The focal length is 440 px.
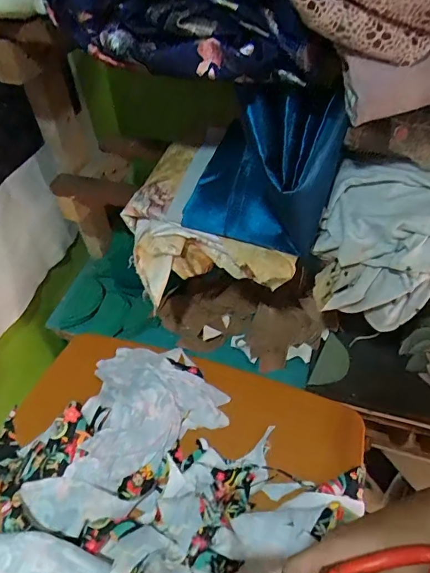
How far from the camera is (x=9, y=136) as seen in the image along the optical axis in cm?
71.2

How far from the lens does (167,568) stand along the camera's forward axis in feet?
1.57

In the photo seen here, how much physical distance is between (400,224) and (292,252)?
0.14 metres

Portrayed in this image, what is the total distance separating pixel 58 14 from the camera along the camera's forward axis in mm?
450

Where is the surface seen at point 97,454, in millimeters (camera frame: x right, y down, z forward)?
(-152, 216, 563)

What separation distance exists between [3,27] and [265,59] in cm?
33.7

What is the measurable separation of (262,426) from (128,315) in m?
0.39

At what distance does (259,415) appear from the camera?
1.965ft

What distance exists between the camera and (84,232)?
34.78 inches

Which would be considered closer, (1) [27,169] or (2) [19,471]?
(2) [19,471]

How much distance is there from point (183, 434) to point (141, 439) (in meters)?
0.06

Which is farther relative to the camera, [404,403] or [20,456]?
[404,403]

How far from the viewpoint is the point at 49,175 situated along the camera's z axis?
2.696 feet

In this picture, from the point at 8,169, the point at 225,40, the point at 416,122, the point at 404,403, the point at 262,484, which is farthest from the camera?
the point at 404,403

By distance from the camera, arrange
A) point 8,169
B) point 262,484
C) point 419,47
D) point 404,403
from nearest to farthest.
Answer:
point 419,47 < point 262,484 < point 8,169 < point 404,403

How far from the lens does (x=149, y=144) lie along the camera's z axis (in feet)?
2.74

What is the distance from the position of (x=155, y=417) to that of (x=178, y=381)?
65 millimetres

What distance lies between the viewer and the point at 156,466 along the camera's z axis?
1.842ft

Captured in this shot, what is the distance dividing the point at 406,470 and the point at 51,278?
1.00m

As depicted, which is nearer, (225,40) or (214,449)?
(225,40)

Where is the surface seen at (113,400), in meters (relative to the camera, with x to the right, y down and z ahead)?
(-0.142, 0.160, 0.610)

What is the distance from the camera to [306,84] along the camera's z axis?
0.46 m

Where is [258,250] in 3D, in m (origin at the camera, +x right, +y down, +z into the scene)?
(0.057, -0.047, 0.573)
